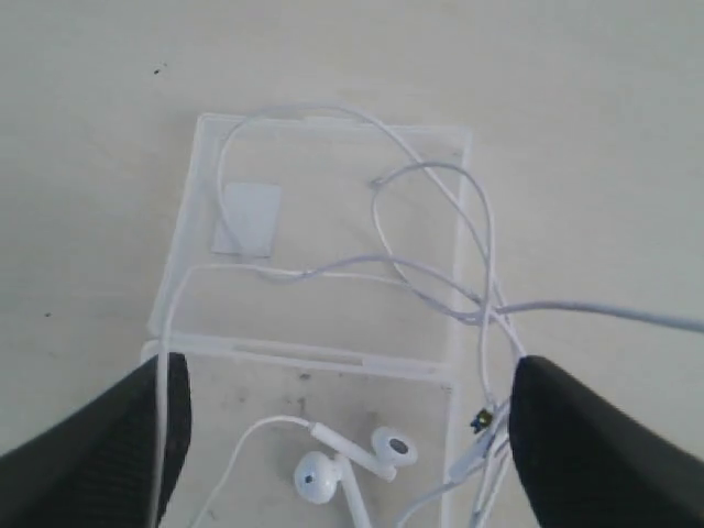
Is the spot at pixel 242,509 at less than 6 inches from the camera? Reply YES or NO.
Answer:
NO
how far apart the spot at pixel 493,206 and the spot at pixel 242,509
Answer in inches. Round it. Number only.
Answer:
6
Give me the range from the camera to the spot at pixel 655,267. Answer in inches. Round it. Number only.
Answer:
8
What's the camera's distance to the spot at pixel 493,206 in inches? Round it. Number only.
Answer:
8
